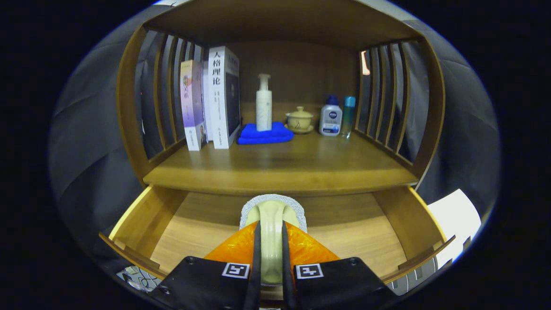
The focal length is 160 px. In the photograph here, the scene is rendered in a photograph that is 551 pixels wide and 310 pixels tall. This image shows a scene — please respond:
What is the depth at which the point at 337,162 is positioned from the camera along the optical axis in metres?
0.279

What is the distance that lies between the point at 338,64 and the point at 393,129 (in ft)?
0.997

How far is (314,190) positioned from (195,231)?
0.232 meters

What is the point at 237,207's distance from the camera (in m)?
0.298

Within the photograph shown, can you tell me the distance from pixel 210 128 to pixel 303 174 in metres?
0.250

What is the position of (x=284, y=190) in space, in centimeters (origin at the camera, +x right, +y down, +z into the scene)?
(1.2, 5.5, 20.3)

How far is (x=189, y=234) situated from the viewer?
8.63 inches

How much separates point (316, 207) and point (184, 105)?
1.214ft

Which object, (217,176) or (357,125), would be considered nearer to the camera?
(217,176)

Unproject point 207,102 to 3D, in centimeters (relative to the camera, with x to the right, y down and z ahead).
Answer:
(-15.2, -13.6, 30.7)

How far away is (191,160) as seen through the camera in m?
0.278

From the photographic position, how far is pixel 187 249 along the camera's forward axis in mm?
187

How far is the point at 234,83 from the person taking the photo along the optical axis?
348 mm

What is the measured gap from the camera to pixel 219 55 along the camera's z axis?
236 mm

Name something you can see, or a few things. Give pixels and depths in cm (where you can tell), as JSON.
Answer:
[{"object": "countertop", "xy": [296, 167], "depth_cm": 26.0}, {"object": "lidded cup", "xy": [300, 120], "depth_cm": 40.5}, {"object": "pulled-out drawer", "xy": [348, 236], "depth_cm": 22.1}, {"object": "pump bottle", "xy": [263, 103], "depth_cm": 37.9}, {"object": "blue cloth", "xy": [265, 133], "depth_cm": 36.1}, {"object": "scrubbing brush", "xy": [272, 231]}]

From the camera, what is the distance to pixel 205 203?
0.998 ft

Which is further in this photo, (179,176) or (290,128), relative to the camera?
(290,128)
